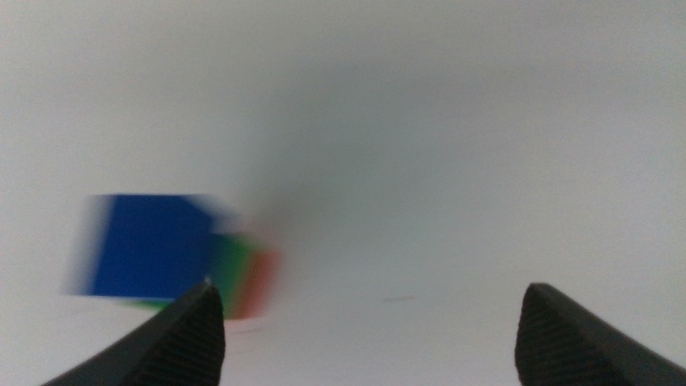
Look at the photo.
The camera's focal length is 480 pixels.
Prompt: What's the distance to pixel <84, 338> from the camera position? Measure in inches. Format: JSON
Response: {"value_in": 14.8}

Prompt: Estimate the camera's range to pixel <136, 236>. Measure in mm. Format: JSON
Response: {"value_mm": 252}

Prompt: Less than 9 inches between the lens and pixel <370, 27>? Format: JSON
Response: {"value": false}

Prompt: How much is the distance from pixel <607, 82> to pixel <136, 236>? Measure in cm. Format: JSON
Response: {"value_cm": 38.9}

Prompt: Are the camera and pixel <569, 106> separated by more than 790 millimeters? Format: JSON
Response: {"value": false}

